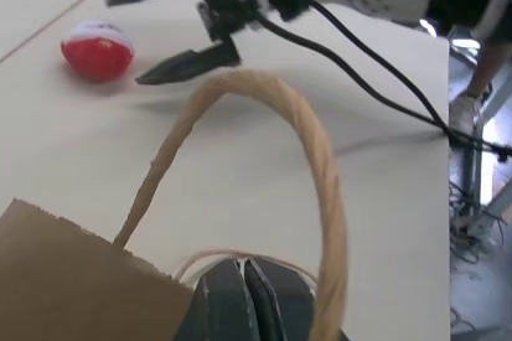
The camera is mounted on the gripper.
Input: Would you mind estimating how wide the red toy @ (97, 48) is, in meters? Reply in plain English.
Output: 0.055 meters
